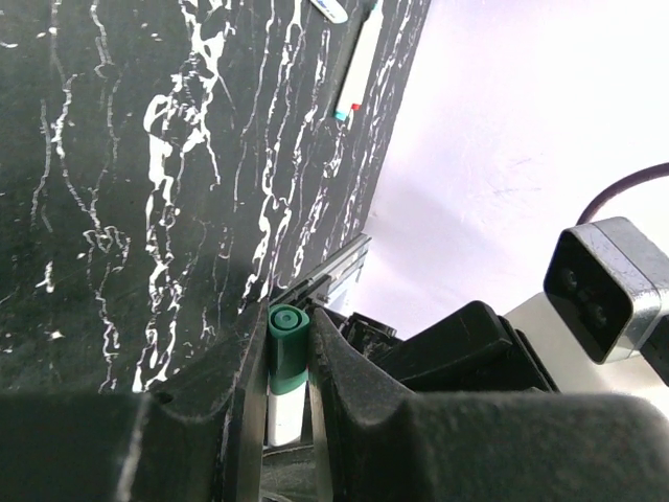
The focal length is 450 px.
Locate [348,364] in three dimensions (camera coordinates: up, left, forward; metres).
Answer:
(-0.023, -0.003, 0.094)

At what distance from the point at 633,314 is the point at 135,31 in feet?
0.735

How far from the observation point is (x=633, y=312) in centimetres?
15.4

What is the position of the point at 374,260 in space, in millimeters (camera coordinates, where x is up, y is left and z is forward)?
(-18, -72, 840)

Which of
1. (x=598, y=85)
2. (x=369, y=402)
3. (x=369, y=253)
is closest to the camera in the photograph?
(x=369, y=402)

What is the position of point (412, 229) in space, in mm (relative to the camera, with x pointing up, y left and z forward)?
(37, -132, 794)

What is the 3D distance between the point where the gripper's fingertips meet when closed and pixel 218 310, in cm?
24.3

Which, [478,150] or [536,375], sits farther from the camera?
[478,150]

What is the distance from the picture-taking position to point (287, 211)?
1.436 feet

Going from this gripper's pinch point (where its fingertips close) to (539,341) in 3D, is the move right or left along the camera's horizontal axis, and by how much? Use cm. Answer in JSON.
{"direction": "right", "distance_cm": 10.2}

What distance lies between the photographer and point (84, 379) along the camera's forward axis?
0.246 metres

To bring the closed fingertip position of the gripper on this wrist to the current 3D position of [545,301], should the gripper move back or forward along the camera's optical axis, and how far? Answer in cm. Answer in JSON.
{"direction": "forward", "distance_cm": 5.5}

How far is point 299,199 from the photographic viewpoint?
0.453m

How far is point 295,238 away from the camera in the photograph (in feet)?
1.593

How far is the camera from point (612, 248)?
167mm

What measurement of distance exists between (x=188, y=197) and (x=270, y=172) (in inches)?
4.18

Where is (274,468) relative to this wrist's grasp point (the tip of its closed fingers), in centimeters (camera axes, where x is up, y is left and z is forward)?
(-5.9, 0.6, 1.4)

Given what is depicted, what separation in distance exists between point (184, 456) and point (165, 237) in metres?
0.242

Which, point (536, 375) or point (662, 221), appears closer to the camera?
point (536, 375)

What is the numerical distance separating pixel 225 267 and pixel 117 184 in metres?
0.150

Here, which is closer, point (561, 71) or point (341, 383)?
point (341, 383)

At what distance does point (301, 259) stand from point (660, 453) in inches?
19.82

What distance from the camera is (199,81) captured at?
24.8cm

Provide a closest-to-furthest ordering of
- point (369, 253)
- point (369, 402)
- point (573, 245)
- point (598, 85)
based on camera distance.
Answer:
point (369, 402)
point (573, 245)
point (598, 85)
point (369, 253)

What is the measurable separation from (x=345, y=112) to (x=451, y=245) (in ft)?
1.295

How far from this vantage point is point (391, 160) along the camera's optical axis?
0.760 m

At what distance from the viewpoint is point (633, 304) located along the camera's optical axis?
153 millimetres
